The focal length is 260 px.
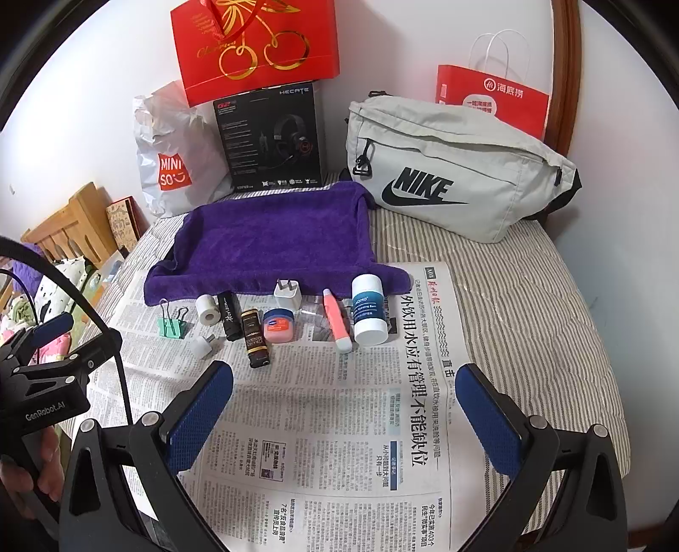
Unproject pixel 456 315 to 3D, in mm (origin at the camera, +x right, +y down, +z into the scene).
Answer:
(135, 32, 295)

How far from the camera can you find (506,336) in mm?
275

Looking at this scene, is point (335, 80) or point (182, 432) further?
point (335, 80)

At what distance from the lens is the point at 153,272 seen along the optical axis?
0.334 metres

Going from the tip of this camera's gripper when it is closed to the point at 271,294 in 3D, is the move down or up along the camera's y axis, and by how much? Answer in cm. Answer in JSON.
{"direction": "up", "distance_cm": 3.0}

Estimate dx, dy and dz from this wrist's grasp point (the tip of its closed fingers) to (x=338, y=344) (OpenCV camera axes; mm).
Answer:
(-8, 23, 150)

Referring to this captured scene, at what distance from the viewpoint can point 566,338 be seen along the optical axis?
26.1 centimetres

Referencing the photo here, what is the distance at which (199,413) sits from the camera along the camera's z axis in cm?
7.4

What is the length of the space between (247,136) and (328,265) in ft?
1.119

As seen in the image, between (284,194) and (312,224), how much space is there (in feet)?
0.290

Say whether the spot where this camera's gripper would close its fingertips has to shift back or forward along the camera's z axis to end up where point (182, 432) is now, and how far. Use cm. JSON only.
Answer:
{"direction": "back", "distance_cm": 6.8}

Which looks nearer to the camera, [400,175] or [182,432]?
[182,432]

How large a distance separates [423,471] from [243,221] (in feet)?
1.576

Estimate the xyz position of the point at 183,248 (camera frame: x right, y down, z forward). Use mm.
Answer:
(-284, -72, 392)

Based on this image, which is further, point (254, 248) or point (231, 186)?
point (231, 186)

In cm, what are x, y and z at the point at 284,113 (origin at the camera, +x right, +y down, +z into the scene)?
(-11.6, -33.6, 40.7)

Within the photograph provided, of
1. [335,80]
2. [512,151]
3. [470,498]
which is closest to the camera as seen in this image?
[470,498]

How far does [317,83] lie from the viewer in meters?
0.391

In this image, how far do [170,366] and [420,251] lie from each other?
1.263 ft

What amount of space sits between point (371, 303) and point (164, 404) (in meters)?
0.271

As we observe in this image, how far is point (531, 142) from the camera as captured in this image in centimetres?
27.1

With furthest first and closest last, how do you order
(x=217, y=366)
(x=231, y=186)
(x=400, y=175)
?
1. (x=231, y=186)
2. (x=400, y=175)
3. (x=217, y=366)

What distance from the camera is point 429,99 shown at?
0.435 metres

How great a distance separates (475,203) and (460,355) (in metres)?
0.231

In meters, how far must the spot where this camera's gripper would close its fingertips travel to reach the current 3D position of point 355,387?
0.134

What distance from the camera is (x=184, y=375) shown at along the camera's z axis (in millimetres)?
256

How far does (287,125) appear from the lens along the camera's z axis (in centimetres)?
42.7
